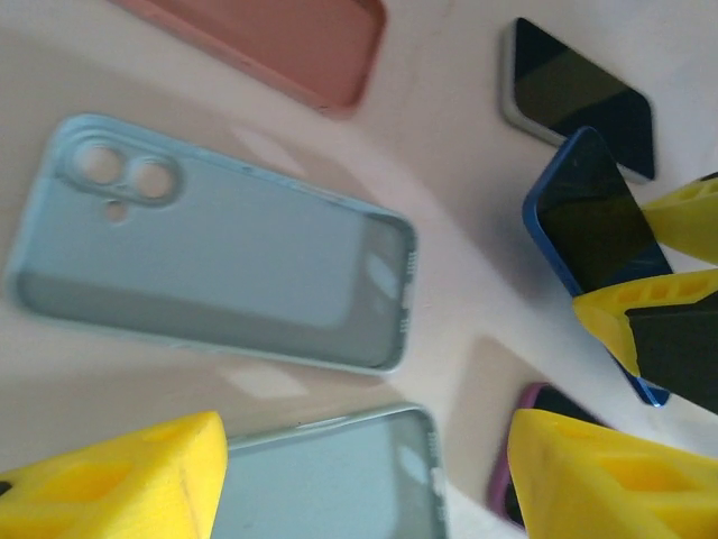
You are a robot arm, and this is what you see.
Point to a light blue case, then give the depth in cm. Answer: [213, 247], 17.5 cm
